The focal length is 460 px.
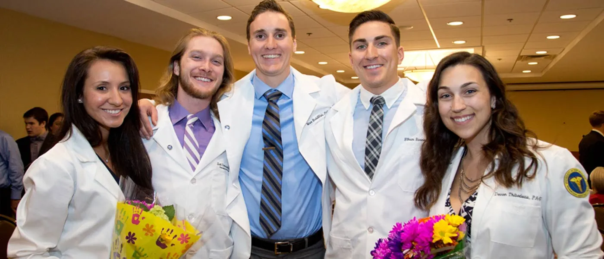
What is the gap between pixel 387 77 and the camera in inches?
96.6

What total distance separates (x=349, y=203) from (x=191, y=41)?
4.10ft

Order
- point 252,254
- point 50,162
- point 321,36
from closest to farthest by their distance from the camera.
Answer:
1. point 50,162
2. point 252,254
3. point 321,36

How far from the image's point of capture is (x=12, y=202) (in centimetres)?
554

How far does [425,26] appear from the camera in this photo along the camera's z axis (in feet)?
23.9

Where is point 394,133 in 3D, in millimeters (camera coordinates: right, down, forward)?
(473, 19, 2338)

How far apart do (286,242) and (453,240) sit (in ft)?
3.74

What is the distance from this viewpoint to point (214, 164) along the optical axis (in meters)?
2.34

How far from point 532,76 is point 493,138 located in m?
13.5

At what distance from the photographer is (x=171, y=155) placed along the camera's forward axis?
7.48 feet

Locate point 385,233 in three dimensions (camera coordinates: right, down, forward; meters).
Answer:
(0.41, 0.50, 2.23)

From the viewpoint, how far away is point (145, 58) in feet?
28.0

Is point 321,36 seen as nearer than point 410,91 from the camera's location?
No

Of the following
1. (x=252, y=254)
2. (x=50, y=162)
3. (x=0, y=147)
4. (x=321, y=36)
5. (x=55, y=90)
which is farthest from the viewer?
(x=321, y=36)

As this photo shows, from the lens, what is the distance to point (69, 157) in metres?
1.79

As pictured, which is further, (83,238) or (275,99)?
(275,99)

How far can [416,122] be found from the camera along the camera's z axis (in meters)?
2.36

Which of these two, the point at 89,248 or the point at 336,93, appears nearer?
the point at 89,248

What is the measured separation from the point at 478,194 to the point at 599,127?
7079 mm

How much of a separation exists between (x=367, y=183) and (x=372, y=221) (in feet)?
0.61

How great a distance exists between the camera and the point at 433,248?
1454mm

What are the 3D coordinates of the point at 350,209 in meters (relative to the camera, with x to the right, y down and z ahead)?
(0.24, 0.40, 2.32)

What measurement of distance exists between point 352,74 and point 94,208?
1277 centimetres
